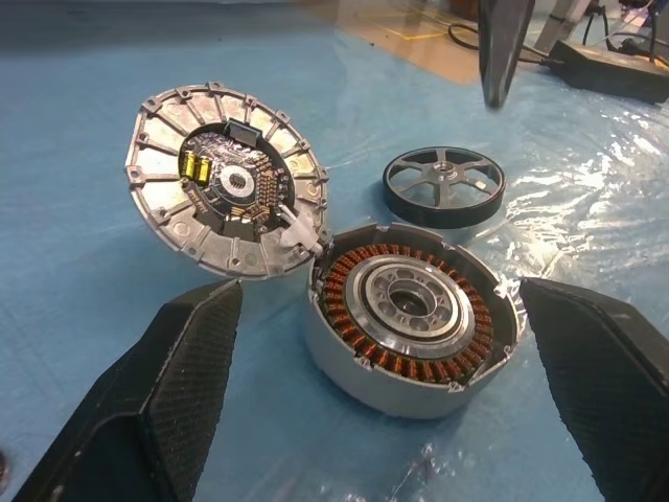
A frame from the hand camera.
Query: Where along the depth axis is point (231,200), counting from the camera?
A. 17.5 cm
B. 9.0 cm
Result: A.
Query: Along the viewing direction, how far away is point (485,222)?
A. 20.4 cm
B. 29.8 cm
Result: B.
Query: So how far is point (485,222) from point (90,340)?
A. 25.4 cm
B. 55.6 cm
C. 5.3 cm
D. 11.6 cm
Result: A.
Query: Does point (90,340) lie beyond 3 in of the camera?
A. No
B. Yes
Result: B.
